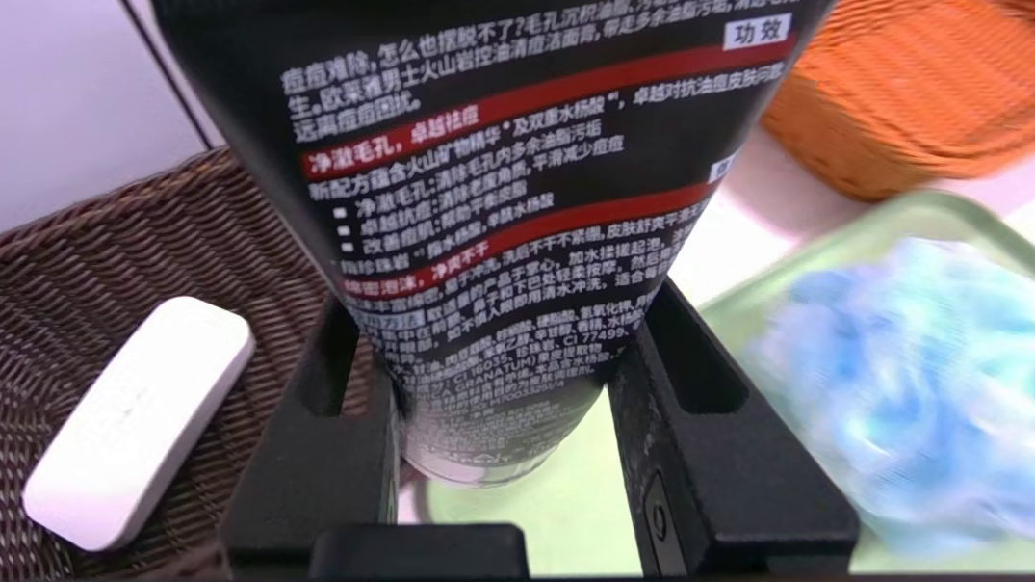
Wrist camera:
Would a depth camera at this viewpoint give the white bar a lesser depth reading than the black tube?
no
If the black tube slid into the white bar, which way would the white bar get knocked from the camera's view, left or right?
left
With focus locked on the black tube, does the white bar sit behind the focus or in front of the focus?
behind the focus
Suppose the white bar leans over sideways onto the black tube. Which side of the white bar should be propped, left or right, camera's view?
right
